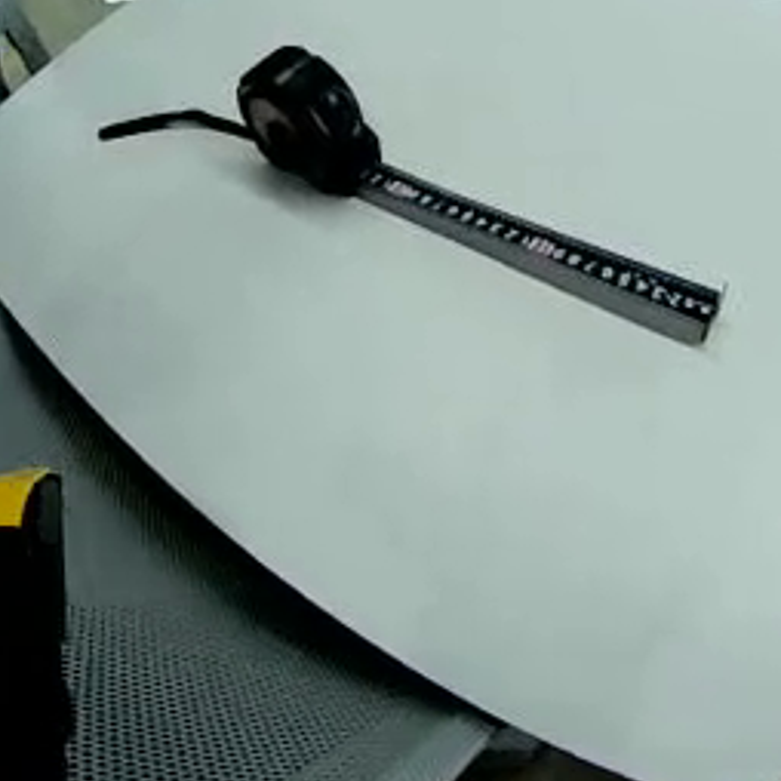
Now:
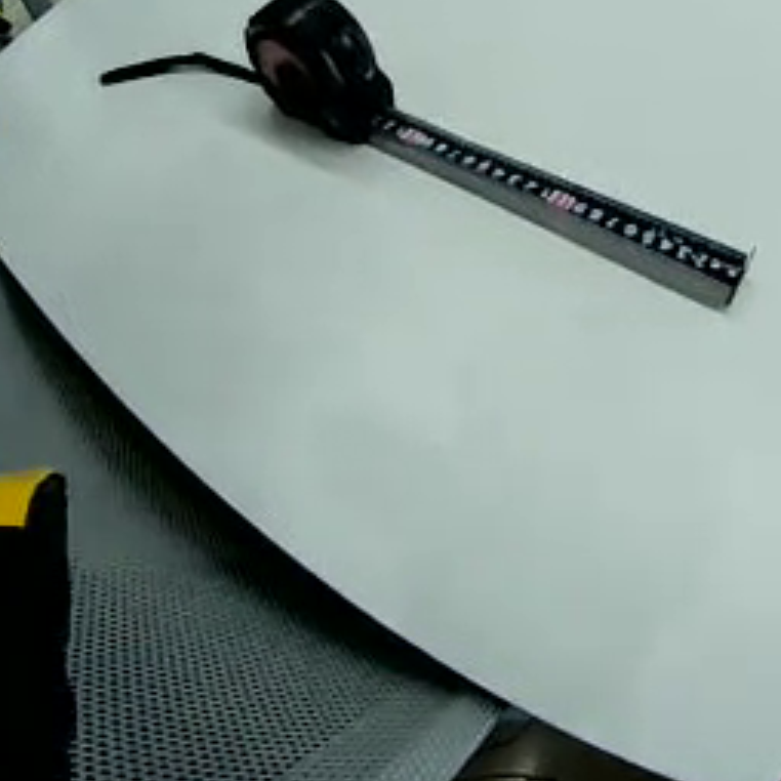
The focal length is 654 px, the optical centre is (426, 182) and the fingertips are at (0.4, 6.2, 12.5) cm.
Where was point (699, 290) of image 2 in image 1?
[675, 328]
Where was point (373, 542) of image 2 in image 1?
[366, 569]
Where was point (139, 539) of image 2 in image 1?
[139, 567]
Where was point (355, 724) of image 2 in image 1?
[350, 739]
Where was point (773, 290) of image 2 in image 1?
[746, 329]
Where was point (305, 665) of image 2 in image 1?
[303, 685]
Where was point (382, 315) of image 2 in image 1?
[372, 358]
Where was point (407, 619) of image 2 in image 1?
[402, 641]
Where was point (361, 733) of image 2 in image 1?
[356, 747]
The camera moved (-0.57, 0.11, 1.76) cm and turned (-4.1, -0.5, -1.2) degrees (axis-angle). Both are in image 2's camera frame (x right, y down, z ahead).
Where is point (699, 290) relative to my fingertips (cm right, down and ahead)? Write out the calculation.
Same point in image 1: (675, 328)
Lens distortion: too large to triangulate
Estimated depth ≈ 29.1 cm
Right of the camera ≈ 13.1 cm
Down from the camera ≈ 5.2 cm
Offset = (right, down, depth) - fingertips = (13.1, 5.2, 29.1) - (0.4, 6.2, 12.5) = (12.7, -1.0, 16.6) cm
Between the fingers? no
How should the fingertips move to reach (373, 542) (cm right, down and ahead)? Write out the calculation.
Same point in image 1: (366, 569)
Lens distortion: too large to triangulate
Estimated depth ≈ 24.4 cm
Right of the camera ≈ -2.2 cm
Down from the camera ≈ 15.1 cm
Offset = (right, down, depth) - fingertips = (-2.2, 15.1, 24.4) - (0.4, 6.2, 12.5) = (-2.6, 8.9, 11.9) cm
Between the fingers? no
